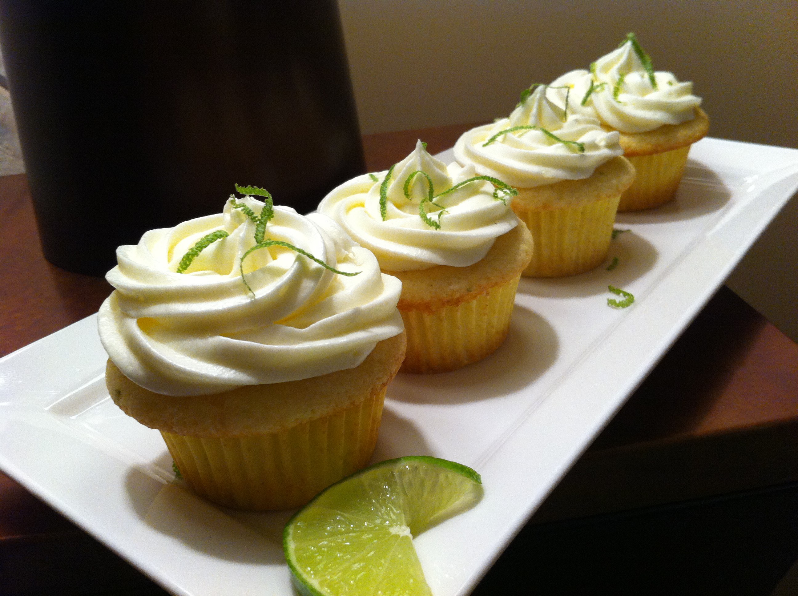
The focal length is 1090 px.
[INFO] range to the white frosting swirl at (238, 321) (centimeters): 24.9
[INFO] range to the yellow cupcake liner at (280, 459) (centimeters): 26.5
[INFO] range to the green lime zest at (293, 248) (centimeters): 25.2
